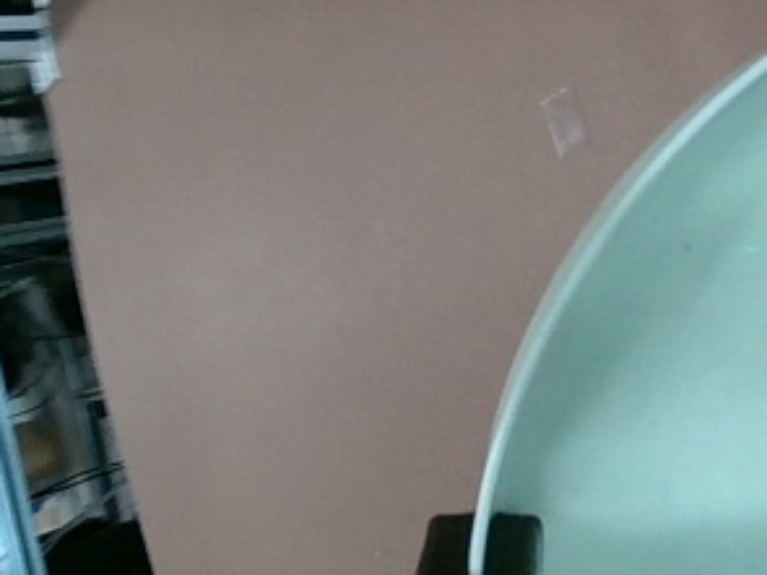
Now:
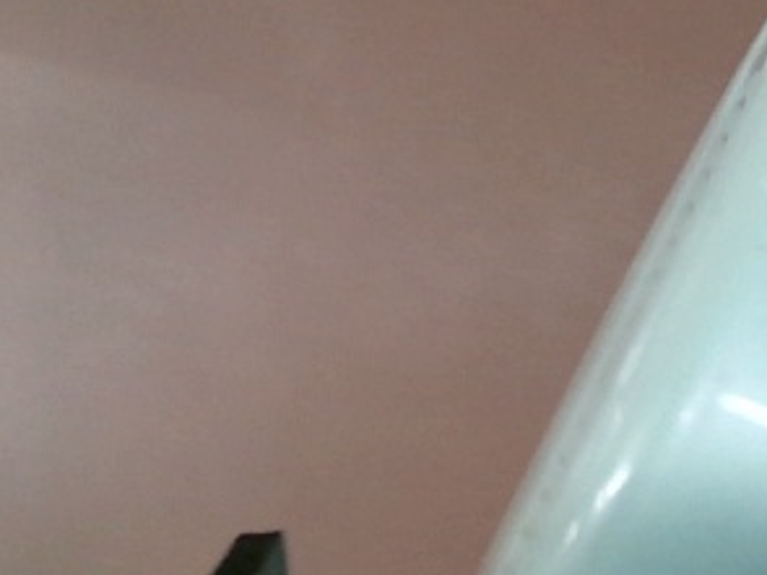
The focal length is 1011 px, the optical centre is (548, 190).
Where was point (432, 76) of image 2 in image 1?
out of view
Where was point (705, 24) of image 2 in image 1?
out of view
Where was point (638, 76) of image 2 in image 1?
out of view
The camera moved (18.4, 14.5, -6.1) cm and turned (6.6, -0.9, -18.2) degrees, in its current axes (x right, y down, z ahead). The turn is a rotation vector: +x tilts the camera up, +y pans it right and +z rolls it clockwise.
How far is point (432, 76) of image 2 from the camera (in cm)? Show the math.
In image 1: out of view, so can't triangulate
Estimated depth ≈ 38.2 cm
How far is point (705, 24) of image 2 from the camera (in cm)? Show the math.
In image 1: out of view, so can't triangulate
Estimated depth ≈ 28.9 cm
